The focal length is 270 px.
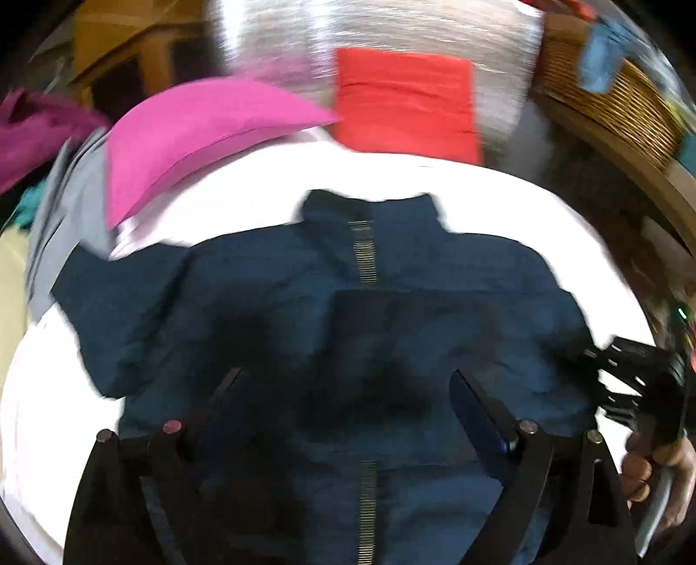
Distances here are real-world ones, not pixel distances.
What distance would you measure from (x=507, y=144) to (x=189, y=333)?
1047 mm

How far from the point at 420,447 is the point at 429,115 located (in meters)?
0.715

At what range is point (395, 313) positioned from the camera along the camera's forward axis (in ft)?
0.763

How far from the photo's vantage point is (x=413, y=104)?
1.799 ft

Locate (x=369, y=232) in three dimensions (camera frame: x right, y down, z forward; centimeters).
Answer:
(2.4, -7.1, 29.0)

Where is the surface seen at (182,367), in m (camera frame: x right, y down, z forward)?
(-0.144, 0.062, 0.198)

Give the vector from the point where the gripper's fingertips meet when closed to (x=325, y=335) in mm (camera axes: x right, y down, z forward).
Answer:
(-19, -3, 97)

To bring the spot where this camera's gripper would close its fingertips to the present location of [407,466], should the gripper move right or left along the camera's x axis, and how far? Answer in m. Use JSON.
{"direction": "right", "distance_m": 0.044}

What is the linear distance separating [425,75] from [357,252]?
659 millimetres

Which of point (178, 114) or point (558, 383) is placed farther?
point (178, 114)

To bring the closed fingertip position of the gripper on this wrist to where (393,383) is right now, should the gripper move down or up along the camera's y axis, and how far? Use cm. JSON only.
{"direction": "down", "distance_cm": 3.2}

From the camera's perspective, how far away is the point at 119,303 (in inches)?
7.73

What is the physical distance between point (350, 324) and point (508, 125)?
36.53 inches

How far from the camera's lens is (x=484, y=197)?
1.383ft

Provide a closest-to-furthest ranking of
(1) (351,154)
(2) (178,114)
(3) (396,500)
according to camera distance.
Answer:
(3) (396,500)
(2) (178,114)
(1) (351,154)

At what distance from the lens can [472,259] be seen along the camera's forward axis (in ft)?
0.893

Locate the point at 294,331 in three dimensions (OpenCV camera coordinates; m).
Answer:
(-0.046, 0.030, 0.231)

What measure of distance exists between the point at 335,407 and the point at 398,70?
0.799m

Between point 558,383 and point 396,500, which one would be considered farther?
point 558,383

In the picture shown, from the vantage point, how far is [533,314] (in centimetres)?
22.3

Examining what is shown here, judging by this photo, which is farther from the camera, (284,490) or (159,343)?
(159,343)

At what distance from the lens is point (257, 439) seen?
0.577 ft

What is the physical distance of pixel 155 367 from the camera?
194mm

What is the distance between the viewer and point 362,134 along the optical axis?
1.814 ft

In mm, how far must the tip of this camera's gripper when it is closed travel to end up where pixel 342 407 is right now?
79

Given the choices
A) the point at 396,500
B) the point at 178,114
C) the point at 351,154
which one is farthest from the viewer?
the point at 351,154

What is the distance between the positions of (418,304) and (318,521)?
7.85 inches
